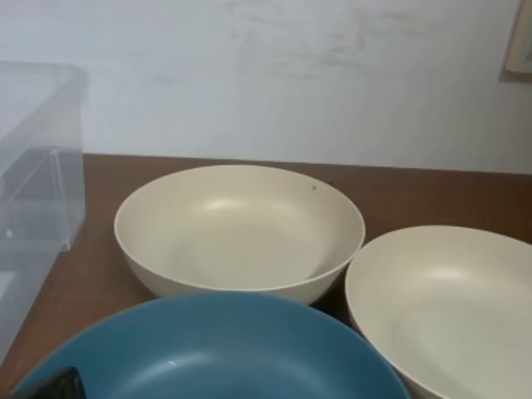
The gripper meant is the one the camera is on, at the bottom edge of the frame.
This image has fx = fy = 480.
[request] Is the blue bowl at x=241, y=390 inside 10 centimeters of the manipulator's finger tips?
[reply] No
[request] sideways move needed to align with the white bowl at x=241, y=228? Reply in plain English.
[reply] The lateral move that lines the hand up with the white bowl at x=241, y=228 is 7.3 centimeters to the left.
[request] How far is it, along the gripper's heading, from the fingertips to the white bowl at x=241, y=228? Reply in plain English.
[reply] Along where the gripper points, the separation between its tips and the white bowl at x=241, y=228 is 34.4 centimeters.
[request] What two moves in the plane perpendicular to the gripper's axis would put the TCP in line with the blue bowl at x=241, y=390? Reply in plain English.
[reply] The alignment correction needed for the blue bowl at x=241, y=390 in the end effector's frame is 4.5 centimeters to the left and 14.4 centimeters down.
